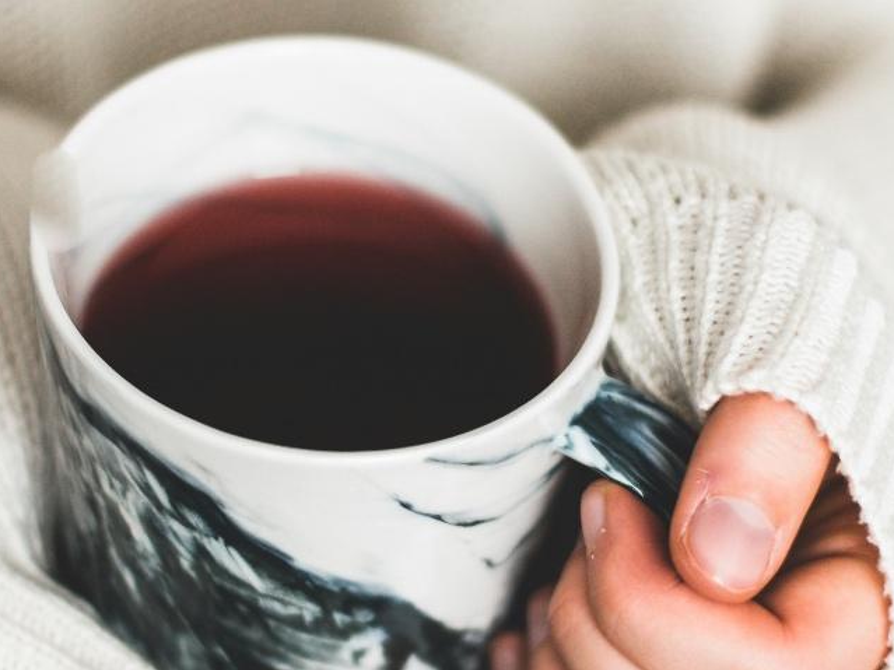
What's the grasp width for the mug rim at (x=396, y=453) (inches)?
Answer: I'd put it at 3.2 inches.
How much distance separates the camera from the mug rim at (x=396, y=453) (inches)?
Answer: Roughly 8.6 inches.
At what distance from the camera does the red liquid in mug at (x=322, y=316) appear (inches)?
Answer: 10.5 inches or so.
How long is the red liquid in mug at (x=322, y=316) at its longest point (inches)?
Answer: Looks like 3.0 inches.
